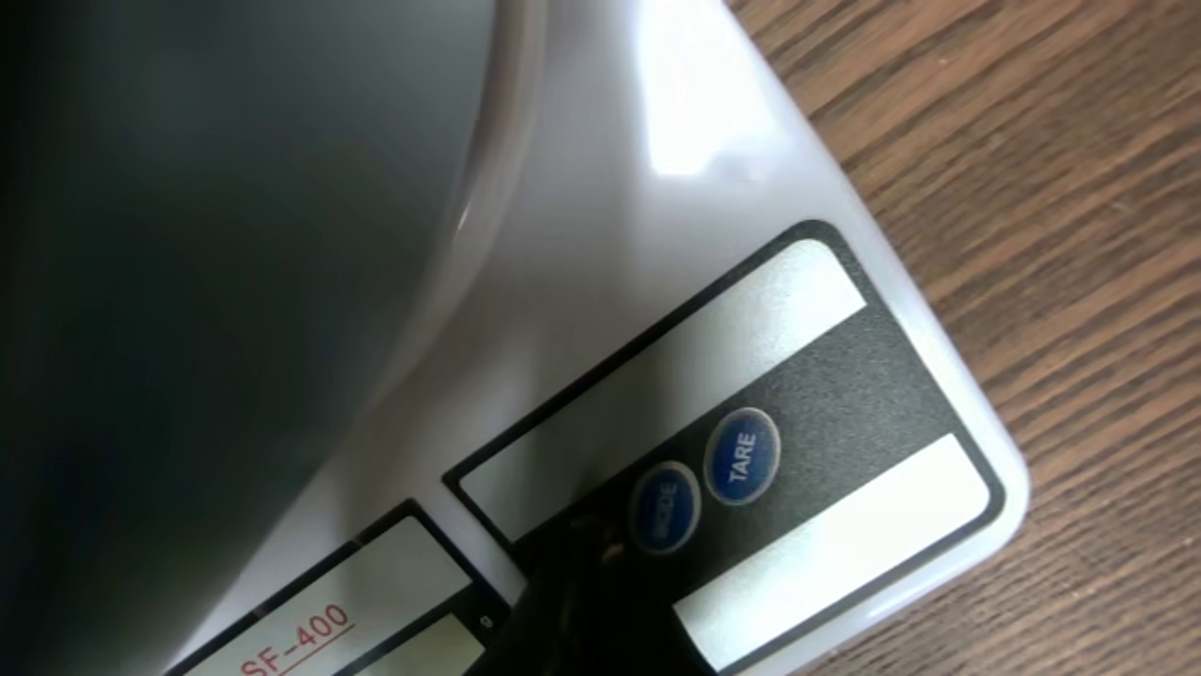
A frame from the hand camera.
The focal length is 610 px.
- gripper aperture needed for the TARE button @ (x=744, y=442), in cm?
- Roughly 1.1 cm.
